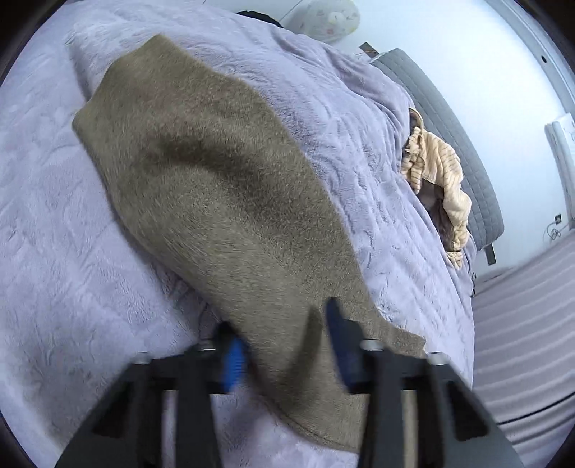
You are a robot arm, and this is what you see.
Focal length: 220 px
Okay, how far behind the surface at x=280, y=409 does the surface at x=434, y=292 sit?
276 millimetres

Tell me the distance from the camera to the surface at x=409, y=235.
421 millimetres

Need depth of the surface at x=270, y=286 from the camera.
103 millimetres

